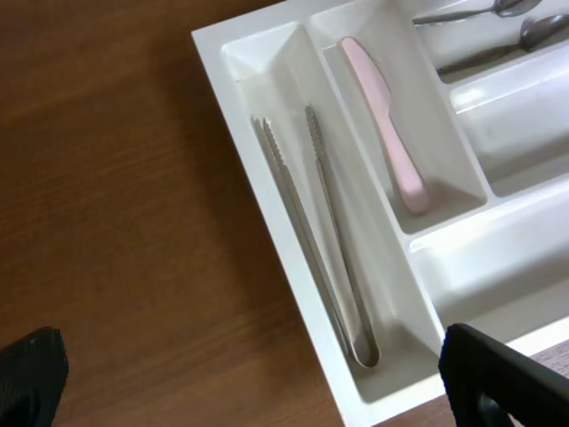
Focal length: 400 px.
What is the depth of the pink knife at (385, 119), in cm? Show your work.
Physical span: about 17.2 cm
Edges: (354, 40), (422, 211)
Apparent span = sqrt((422 - 354)^2 + (211 - 40)^2) = 184 px
Depth = focal length * physical span / apparent span = 400 * 17.2 / 184 = 37.4 cm
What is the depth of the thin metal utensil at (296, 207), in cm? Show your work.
Physical span: about 23.8 cm
Edges: (255, 119), (371, 366)
Apparent span = sqrt((371 - 255)^2 + (366 - 119)^2) = 273 px
Depth = focal length * physical span / apparent span = 400 * 23.8 / 273 = 34.9 cm
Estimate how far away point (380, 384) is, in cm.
30.6
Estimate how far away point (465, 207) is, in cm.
32.3
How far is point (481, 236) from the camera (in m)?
0.358
